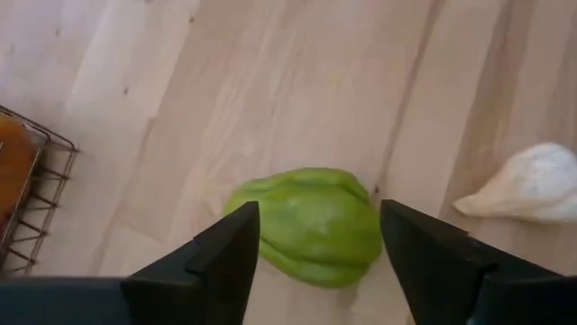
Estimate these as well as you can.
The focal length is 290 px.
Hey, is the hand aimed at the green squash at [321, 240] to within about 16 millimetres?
no

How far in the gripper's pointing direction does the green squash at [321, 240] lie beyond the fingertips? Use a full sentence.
Moving straight along its axis, the tool tip reaches the level of the green squash at [321, 240] after 37 millimetres.

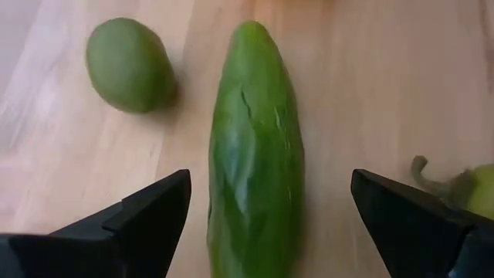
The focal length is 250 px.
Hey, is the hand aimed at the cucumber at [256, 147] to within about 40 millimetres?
yes

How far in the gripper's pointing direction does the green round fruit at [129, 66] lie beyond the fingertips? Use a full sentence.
Moving straight along its axis, the tool tip reaches the level of the green round fruit at [129, 66] after 42 millimetres.

